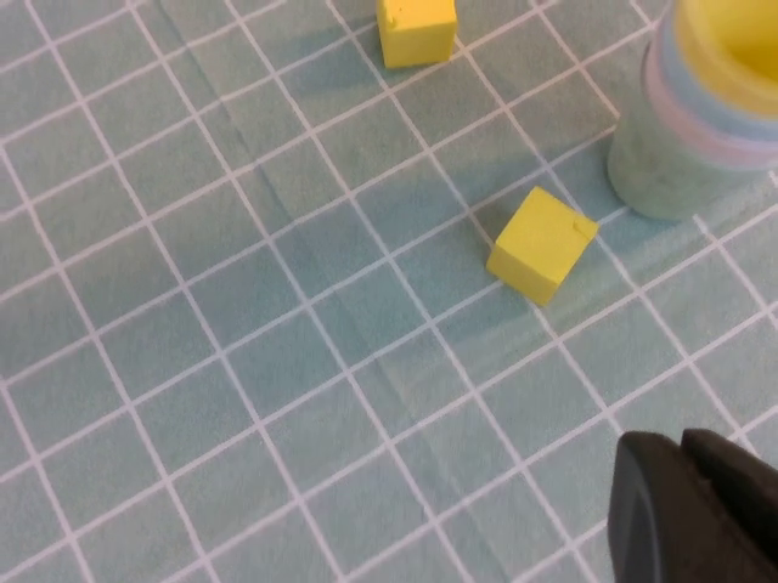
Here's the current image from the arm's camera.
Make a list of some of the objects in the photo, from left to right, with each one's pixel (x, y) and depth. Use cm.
- yellow cube: [411, 32], 37.0 cm
- yellow cube: [541, 243], 33.4 cm
- stacked plastic cup: [700, 126], 27.8 cm

